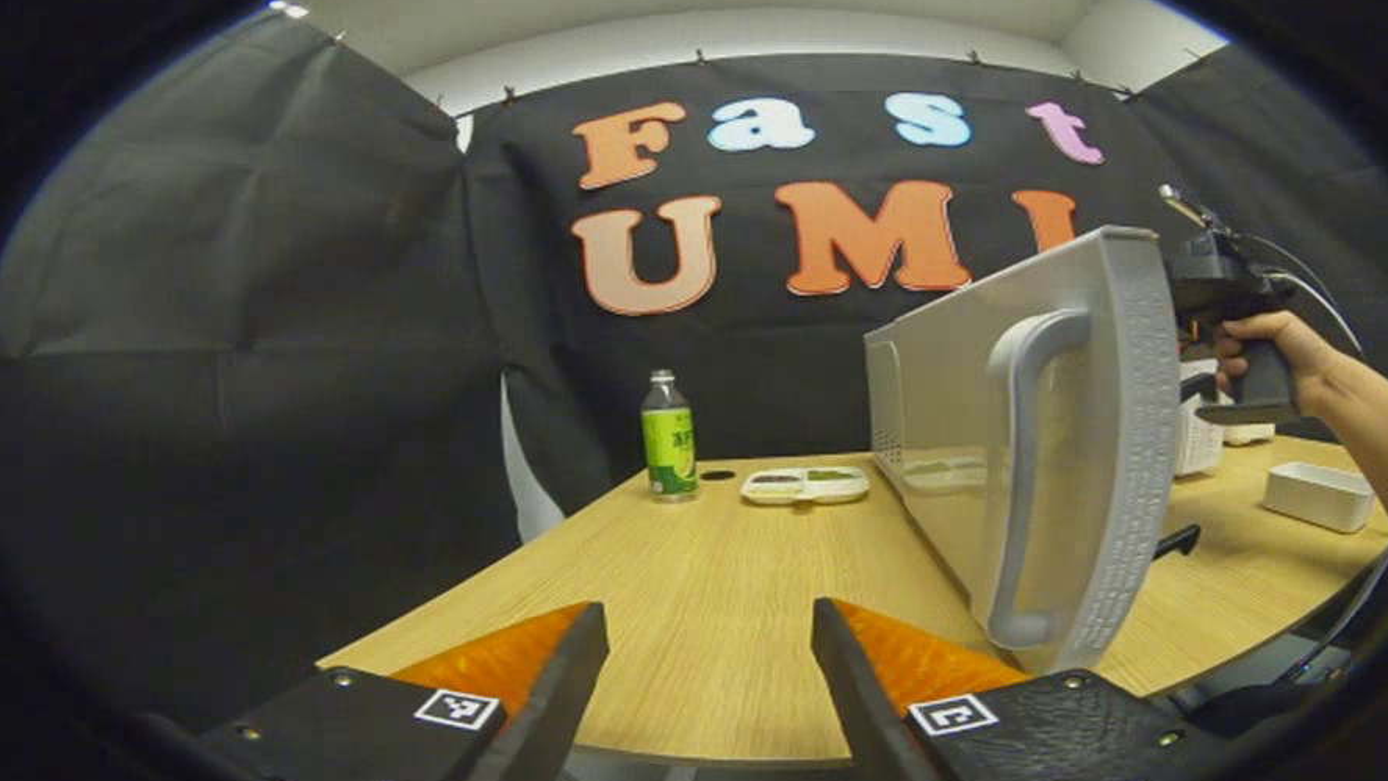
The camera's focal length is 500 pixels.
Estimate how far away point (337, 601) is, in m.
0.584
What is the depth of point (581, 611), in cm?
14.3
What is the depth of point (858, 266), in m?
0.908
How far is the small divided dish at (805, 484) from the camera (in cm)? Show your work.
True size: about 17.1 cm
Edges: (740, 488), (869, 483)
Size in pixels = sqrt((869 - 740)^2 + (488 - 483)^2) = 129 px
Depth = focal length * true size / size in pixels = 500 * 17.1 / 129 = 66.3 cm
